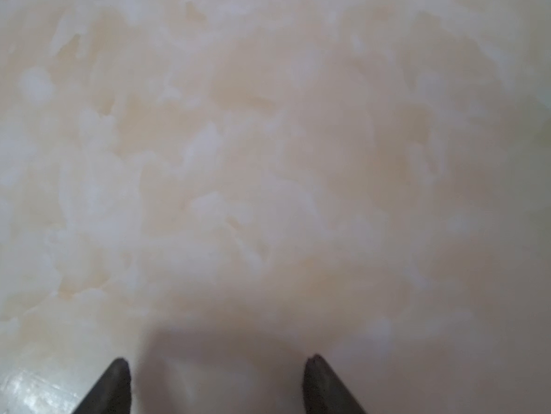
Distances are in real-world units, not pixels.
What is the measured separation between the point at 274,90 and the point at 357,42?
0.037 meters

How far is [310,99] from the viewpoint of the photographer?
123 millimetres

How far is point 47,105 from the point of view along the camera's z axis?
113 mm

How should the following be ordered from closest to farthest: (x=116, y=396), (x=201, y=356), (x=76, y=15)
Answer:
(x=116, y=396) < (x=201, y=356) < (x=76, y=15)

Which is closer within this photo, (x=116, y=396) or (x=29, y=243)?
(x=116, y=396)

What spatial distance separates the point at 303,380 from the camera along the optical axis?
102 millimetres

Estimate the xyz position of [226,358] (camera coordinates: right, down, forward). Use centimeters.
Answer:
(-1.7, 4.6, 10.2)

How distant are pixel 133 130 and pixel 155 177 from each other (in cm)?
2.1

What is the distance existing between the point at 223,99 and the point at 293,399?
0.100 meters

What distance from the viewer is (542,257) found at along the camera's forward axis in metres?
0.118

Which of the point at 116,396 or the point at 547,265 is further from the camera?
the point at 547,265

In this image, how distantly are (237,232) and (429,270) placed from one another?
6.3cm

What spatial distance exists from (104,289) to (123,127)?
0.190 ft

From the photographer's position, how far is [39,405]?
92 millimetres

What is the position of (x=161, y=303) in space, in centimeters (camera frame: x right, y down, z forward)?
(-3.9, 3.1, 10.3)

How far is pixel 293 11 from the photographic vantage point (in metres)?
0.131

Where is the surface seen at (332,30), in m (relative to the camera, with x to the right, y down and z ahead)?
(0.022, -0.066, 0.130)

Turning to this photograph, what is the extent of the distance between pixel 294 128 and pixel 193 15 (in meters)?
0.064

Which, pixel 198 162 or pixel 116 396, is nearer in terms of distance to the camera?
pixel 116 396

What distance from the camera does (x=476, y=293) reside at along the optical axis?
0.374 ft

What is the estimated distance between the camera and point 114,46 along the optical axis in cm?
12.1

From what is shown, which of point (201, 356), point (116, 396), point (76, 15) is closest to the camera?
point (116, 396)

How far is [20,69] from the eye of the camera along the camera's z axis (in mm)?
115
